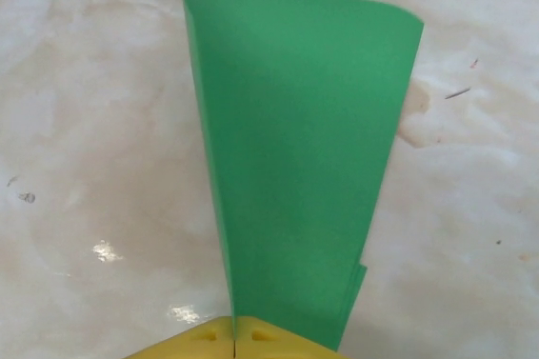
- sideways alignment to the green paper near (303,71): Right: 2.6 centimeters.
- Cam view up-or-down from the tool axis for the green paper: Up.
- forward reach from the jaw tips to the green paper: 7.9 centimeters.
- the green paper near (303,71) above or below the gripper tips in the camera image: Above.
